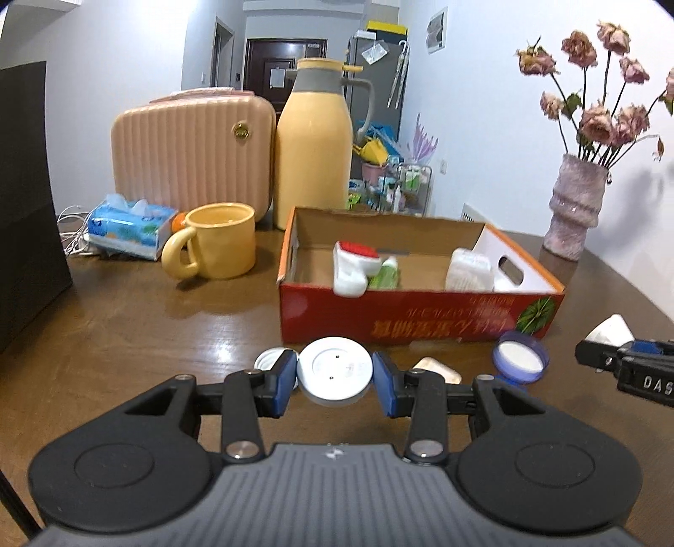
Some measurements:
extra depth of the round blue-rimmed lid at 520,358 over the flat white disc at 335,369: 6 in
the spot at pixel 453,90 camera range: 63 in
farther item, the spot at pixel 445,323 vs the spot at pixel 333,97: the spot at pixel 333,97
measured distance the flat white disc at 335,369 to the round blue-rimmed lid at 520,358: 10 in
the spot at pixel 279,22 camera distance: 132 in
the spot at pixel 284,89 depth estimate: 154 in
